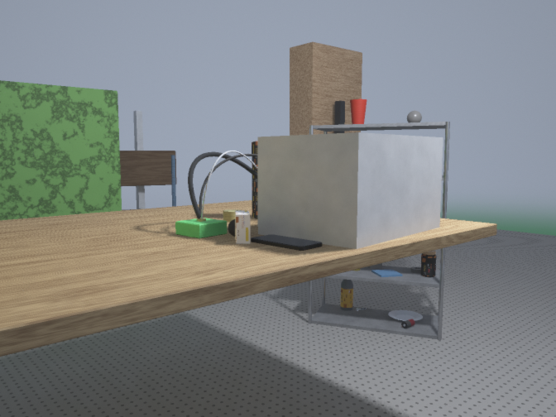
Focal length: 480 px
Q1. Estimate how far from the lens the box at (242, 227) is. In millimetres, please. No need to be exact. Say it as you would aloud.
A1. nine hundred fifty-eight millimetres

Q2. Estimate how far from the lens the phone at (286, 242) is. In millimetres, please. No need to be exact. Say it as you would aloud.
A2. nine hundred forty-two millimetres

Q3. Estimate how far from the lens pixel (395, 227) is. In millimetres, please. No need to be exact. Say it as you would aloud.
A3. one thousand twenty-four millimetres

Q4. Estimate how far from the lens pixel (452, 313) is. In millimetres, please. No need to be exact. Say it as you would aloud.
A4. two thousand four hundred eighty-seven millimetres

